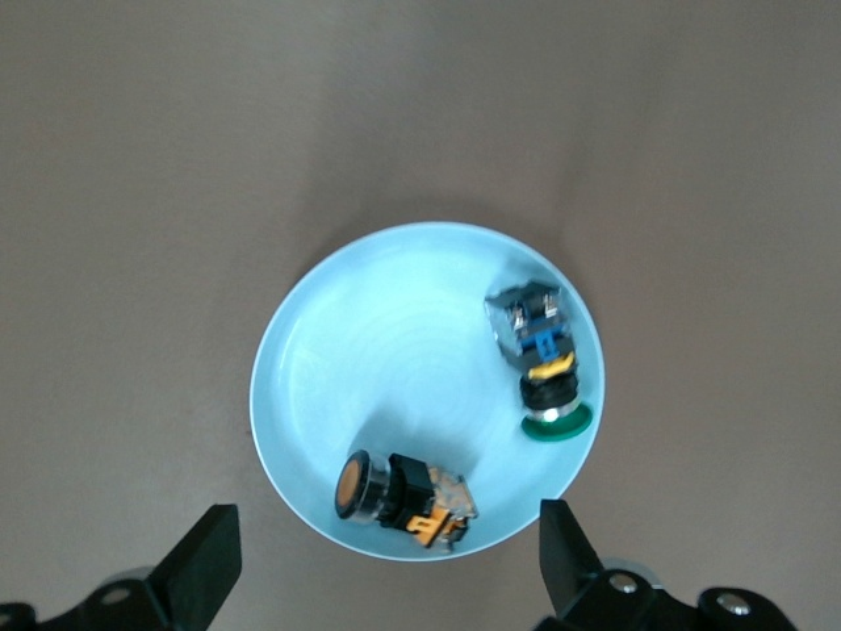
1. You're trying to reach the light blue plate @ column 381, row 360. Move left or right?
left
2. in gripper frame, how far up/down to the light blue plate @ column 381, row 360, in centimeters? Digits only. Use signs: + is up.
3.2
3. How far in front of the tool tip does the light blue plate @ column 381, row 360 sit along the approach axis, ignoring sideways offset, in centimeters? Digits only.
11.0
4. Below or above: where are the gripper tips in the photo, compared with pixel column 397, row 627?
above
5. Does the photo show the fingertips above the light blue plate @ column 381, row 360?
no
